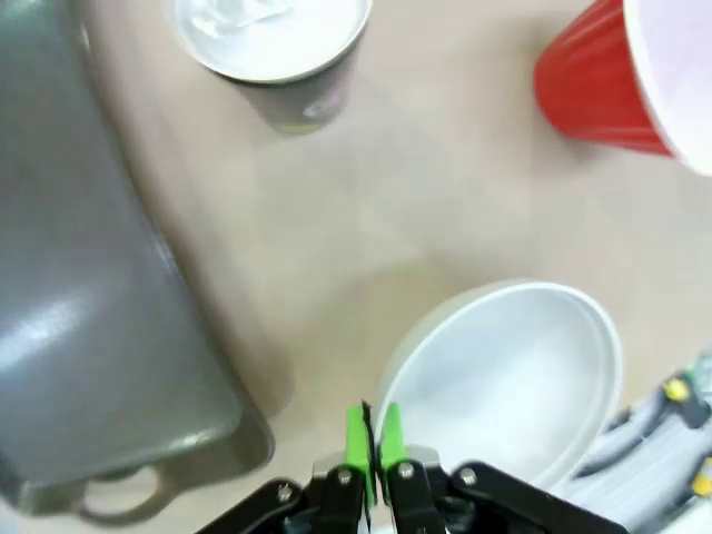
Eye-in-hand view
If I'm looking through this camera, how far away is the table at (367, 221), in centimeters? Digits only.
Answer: 22.5
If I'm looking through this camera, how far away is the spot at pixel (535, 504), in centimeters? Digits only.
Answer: 7.6
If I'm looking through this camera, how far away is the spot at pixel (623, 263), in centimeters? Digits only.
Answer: 27.6
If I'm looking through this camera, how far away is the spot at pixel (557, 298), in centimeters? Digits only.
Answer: 14.5
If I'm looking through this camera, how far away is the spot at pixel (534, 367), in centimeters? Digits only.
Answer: 16.2
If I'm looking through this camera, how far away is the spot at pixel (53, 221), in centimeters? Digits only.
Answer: 18.2
